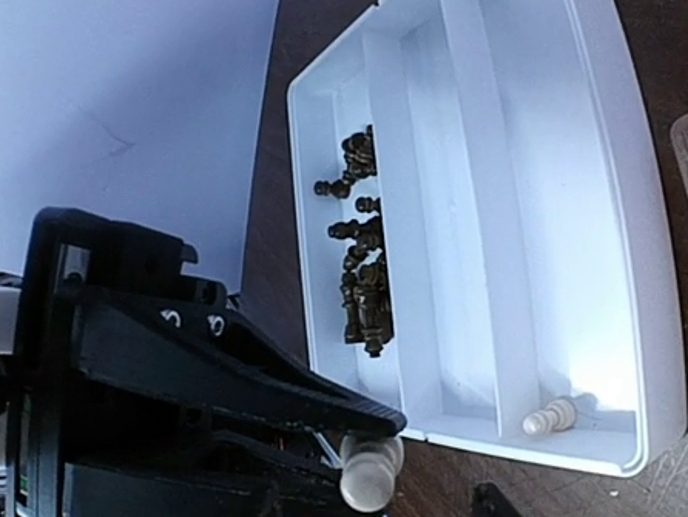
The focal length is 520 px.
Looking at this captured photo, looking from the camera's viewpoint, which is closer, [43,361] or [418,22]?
[43,361]

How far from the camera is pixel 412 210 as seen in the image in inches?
13.16

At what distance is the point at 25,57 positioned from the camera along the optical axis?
0.492 metres

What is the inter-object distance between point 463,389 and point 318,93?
0.264 meters

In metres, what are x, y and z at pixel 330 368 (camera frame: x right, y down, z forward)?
(-0.010, 0.086, 0.406)

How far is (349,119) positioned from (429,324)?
0.592 feet

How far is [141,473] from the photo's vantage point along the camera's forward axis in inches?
4.36

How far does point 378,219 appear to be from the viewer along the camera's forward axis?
364mm

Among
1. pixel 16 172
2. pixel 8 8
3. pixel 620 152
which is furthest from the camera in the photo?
pixel 16 172

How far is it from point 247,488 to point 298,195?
0.316 metres

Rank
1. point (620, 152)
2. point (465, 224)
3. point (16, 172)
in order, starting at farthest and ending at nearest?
1. point (16, 172)
2. point (465, 224)
3. point (620, 152)

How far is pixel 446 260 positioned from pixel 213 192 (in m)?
0.411

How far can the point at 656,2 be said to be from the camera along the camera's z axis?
0.185 metres

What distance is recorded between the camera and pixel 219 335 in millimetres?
151

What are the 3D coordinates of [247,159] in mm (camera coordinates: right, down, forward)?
(-122, -124, 646)

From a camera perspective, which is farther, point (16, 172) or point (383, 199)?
point (16, 172)

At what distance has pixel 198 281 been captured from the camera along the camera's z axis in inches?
6.63

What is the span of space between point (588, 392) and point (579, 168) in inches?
4.25

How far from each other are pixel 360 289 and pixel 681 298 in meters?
0.211

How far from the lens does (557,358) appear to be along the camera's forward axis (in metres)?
0.244

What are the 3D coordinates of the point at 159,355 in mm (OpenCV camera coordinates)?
(-42, 22, 113)

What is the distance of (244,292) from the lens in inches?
25.63

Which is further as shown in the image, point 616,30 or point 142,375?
point 616,30
